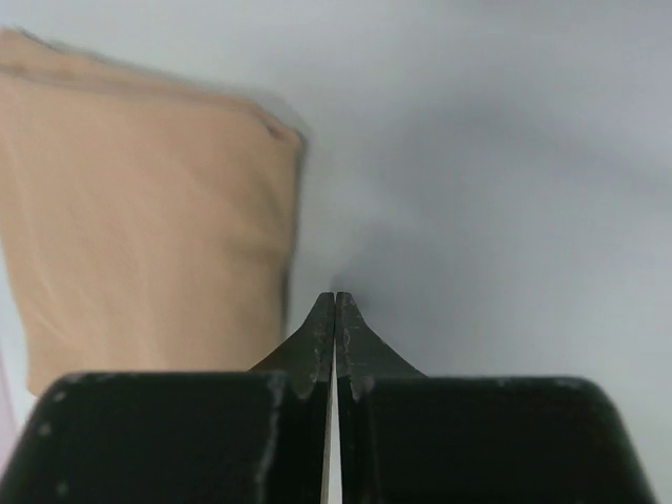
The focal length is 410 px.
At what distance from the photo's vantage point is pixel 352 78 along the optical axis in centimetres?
11.9

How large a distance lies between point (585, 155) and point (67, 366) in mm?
308

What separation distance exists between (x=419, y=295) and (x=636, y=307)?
2.23 inches

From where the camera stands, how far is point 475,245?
0.380 ft

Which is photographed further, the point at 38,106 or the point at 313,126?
the point at 38,106

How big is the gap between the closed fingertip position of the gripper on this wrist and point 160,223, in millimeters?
84

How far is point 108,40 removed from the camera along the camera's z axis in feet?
0.56

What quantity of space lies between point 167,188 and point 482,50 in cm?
12.5

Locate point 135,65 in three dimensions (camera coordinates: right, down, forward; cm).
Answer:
(-8.4, -7.8, 16.8)

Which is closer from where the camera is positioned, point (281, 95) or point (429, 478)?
point (429, 478)

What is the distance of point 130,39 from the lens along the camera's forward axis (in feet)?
0.54

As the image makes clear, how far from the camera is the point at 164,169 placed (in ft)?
0.53

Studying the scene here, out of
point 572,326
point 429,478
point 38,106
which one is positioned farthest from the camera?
point 38,106

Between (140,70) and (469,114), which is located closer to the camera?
(469,114)

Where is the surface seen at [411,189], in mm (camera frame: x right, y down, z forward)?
(21, -19, 121)

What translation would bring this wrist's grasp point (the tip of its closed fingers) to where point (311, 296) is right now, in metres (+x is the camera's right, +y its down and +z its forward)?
(-0.009, -0.002, 0.006)

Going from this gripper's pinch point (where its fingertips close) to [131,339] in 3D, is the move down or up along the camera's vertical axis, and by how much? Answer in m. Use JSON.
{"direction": "down", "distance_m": 0.026}

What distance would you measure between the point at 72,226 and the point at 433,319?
0.19 m

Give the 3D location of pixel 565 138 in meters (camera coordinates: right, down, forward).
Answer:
(0.053, -0.028, 0.096)

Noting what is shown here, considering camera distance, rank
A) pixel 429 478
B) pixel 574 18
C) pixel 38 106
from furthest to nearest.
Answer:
1. pixel 38 106
2. pixel 574 18
3. pixel 429 478

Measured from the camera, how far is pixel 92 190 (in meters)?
0.19

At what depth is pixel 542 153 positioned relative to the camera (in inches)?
3.93

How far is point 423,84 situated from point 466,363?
84 mm

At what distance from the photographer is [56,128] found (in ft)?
0.63

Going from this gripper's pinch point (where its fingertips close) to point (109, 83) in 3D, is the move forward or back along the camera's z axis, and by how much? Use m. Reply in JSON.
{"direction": "forward", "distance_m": 0.023}

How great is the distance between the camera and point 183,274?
0.574 ft
